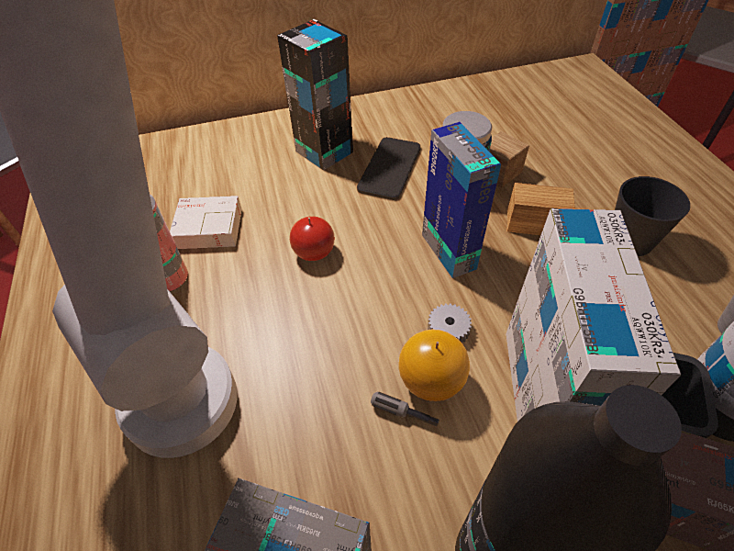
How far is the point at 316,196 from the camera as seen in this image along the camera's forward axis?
76.6 centimetres

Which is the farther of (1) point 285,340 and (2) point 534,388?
(1) point 285,340

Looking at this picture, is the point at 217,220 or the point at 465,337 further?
the point at 217,220

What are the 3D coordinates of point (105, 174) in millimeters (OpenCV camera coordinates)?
(-159, -62, 305)

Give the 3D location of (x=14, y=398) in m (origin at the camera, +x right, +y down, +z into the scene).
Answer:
(-0.397, 0.138, 0.565)

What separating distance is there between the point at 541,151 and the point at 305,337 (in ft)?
1.664

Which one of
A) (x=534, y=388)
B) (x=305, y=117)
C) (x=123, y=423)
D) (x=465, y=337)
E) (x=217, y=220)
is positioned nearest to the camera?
(x=534, y=388)

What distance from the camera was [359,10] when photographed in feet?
2.783

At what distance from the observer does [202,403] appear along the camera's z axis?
51.8 cm

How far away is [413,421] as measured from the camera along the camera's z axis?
1.761ft

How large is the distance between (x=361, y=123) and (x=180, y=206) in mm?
350

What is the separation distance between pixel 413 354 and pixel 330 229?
0.740ft

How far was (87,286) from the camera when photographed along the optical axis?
355 millimetres

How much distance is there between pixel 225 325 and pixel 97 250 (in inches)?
11.67

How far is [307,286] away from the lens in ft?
2.152

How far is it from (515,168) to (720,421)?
42.4cm

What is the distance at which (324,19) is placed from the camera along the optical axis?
84.3 cm

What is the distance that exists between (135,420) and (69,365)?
5.77 inches

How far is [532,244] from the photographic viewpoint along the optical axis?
0.694 meters

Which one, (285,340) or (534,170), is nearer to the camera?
(285,340)

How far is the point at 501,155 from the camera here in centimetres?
73.6

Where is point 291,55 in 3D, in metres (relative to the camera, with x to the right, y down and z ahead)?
(-0.104, -0.302, 0.689)

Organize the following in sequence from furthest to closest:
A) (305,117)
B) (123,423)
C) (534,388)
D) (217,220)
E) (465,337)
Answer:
(305,117) → (217,220) → (465,337) → (123,423) → (534,388)
